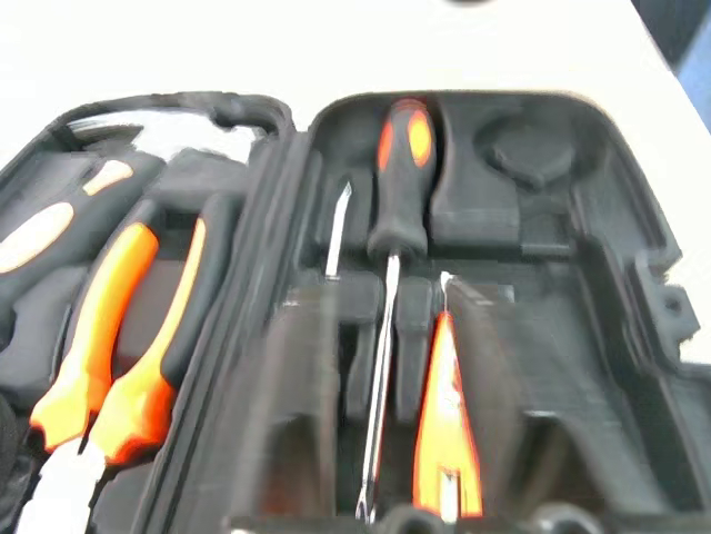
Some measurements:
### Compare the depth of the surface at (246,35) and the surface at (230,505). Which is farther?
The surface at (246,35).

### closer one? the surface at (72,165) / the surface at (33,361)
The surface at (33,361).

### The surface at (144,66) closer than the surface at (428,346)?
No.

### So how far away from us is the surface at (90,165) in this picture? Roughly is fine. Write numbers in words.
Two hundred fifteen millimetres.

